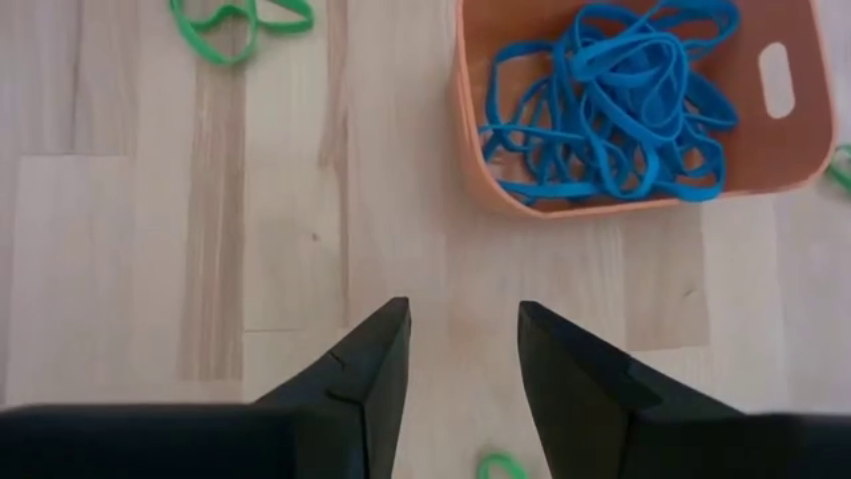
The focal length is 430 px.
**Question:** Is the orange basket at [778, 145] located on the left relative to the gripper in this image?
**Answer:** No.

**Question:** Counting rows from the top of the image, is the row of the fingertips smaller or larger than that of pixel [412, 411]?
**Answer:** Smaller.

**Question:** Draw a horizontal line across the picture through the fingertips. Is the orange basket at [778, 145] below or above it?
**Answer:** Above.

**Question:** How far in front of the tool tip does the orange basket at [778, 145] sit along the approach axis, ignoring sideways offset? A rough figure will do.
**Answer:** 0.10 meters.

